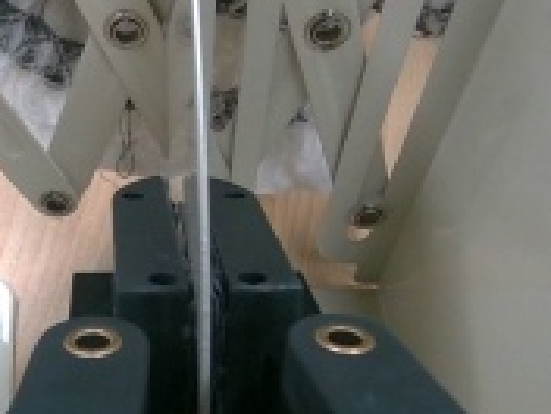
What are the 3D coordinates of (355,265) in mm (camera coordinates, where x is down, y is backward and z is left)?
(19, -230, -25)

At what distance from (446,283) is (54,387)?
0.170 meters

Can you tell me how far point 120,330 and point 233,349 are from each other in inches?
0.65

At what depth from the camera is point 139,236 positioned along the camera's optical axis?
0.324 ft

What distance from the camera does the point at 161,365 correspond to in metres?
0.085

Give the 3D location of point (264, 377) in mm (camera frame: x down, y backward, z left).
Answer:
(22, -88, 2)

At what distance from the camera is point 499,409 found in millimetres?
200

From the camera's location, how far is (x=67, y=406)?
0.062 m

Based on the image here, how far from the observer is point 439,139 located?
208mm

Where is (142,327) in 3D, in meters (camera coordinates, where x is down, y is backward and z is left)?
(0.015, -0.085, 0.017)

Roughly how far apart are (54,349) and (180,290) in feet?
0.064

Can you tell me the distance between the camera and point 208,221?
10.0 centimetres

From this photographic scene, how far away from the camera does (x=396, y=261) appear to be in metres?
0.230

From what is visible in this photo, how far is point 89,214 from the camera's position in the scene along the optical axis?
0.754ft

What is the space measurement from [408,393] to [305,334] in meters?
0.014

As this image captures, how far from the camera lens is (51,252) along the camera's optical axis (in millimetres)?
217
